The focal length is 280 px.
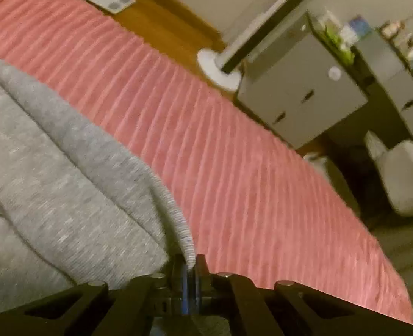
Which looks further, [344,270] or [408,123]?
[408,123]

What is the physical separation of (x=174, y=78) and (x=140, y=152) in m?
0.108

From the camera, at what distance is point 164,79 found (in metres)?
0.278

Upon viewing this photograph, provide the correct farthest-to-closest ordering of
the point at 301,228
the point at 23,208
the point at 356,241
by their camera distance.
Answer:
the point at 356,241
the point at 301,228
the point at 23,208

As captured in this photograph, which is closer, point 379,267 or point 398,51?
point 379,267

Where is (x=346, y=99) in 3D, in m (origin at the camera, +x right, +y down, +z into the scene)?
(0.631, -0.322, 1.152)

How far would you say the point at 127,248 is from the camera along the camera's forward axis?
0.127m

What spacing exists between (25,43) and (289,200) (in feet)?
1.032

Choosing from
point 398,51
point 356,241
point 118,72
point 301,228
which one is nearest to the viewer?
point 118,72

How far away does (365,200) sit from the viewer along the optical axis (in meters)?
1.666

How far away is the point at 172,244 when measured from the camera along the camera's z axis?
0.134m

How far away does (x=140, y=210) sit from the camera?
13.7cm

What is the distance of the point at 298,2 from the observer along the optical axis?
107.8 centimetres

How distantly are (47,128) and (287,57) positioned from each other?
1158mm

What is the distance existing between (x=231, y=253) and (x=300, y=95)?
1.135m

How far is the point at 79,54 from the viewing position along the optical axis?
22.8 cm

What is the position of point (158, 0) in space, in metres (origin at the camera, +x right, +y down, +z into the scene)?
(-0.264, -0.983, 1.437)

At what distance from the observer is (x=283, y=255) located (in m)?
0.266

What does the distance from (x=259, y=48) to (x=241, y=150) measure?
1.209 meters

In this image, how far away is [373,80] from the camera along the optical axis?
111.8 cm

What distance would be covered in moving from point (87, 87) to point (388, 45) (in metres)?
1.310

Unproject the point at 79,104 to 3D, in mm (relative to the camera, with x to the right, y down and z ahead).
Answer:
(-101, -53, 208)

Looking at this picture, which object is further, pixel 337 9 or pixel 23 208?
pixel 337 9
